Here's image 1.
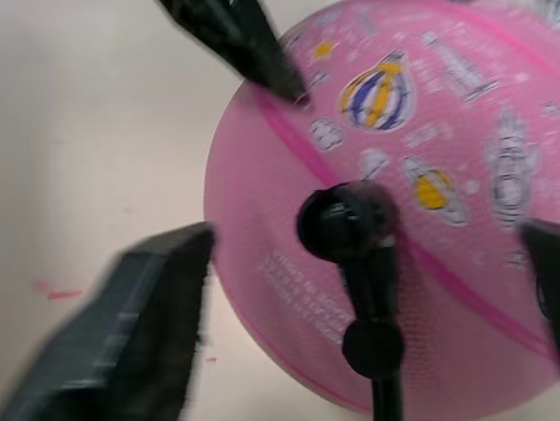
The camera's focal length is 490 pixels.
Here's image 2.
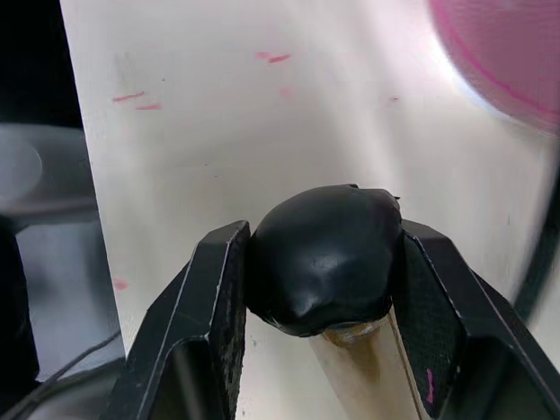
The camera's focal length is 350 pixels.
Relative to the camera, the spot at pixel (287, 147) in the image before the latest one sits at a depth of 15.3 centimetres.
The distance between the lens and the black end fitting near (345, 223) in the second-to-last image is 10.1 centimetres.
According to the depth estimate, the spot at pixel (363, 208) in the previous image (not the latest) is 10.2 centimetres from the camera.
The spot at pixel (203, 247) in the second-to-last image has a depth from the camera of 9.5 centimetres.
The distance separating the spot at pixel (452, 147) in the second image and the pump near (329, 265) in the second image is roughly 16.3 centimetres.
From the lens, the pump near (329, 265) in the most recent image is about 7.5 centimetres away.
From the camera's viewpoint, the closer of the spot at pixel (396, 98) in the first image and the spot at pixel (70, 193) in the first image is the spot at pixel (396, 98) in the first image.
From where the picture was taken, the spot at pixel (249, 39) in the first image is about 13.7 centimetres away.
